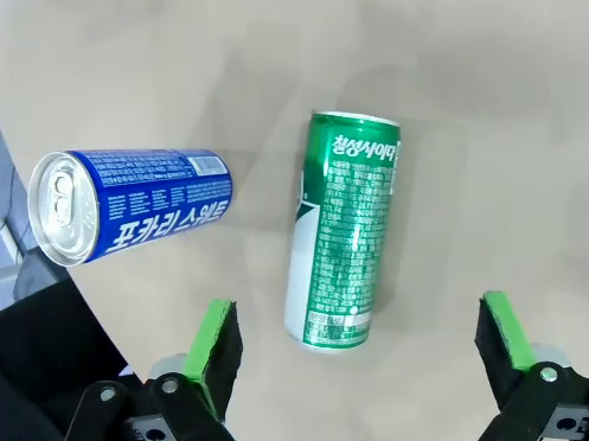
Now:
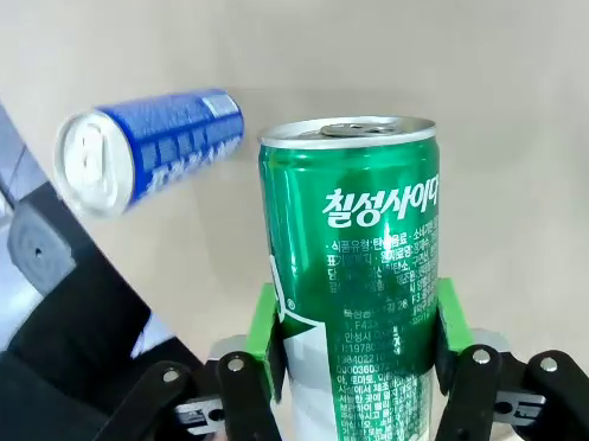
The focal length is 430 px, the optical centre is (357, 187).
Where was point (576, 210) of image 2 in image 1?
[583, 284]
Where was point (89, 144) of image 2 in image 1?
[61, 188]
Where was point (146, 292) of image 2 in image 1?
[130, 352]
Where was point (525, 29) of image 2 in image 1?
[525, 90]
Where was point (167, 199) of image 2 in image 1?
[154, 260]
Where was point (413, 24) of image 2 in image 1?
[406, 87]
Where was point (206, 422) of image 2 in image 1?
on the gripper
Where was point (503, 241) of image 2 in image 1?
hidden
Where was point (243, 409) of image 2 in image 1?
on the gripper
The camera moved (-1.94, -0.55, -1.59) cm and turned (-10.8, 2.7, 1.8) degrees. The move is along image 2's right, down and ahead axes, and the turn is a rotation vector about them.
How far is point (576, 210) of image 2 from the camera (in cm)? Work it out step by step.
Same point in image 1: (583, 284)
Lens distortion: too large to triangulate
Depth by eye ~ 27.5 cm
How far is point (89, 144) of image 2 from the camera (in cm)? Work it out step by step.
Same point in image 1: (61, 188)
Lens distortion: too large to triangulate
Depth by eye ~ 16.6 cm
